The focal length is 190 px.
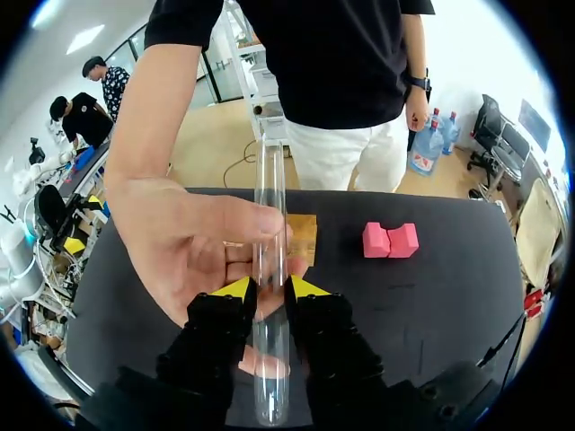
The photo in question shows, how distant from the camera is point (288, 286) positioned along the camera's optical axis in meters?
0.097

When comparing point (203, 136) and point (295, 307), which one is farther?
point (203, 136)

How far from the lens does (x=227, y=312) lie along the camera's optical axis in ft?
0.227

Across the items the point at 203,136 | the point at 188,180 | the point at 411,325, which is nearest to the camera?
the point at 411,325

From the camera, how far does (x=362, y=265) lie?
0.259 meters

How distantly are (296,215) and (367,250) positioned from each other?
0.409 feet

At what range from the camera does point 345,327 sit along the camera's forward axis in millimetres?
64

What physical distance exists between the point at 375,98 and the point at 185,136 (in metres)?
2.727

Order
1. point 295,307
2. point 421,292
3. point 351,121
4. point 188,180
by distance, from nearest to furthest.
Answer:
point 295,307 → point 421,292 → point 351,121 → point 188,180

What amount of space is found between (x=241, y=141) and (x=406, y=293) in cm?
207.5

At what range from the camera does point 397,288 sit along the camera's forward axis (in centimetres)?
22.2

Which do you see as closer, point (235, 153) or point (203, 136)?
point (235, 153)

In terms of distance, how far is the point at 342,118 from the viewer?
1.293 feet

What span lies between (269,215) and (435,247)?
32.5 centimetres

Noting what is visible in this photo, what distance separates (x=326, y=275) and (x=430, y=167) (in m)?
1.581

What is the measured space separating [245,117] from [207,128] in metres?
0.576

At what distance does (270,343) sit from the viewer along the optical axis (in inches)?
3.35

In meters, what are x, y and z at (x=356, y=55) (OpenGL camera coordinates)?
(0.159, 0.306, -0.258)

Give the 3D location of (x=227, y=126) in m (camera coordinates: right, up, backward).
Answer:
(-0.644, 1.113, -2.317)

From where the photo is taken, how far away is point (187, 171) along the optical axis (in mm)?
1868

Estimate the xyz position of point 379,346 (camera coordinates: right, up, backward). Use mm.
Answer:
(141, -186, -178)

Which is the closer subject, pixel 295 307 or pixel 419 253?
pixel 295 307

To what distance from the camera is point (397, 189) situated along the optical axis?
1.237 m
